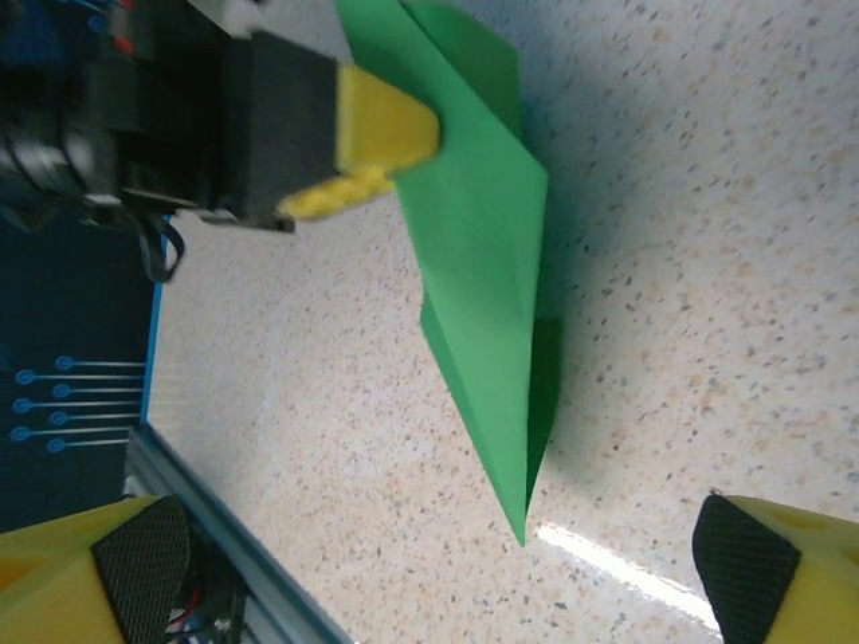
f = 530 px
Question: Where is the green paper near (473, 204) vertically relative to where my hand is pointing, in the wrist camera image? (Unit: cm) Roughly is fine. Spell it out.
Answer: up three centimetres

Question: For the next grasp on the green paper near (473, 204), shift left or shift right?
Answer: right

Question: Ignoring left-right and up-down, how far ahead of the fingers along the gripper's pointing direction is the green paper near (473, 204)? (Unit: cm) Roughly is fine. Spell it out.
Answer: eleven centimetres

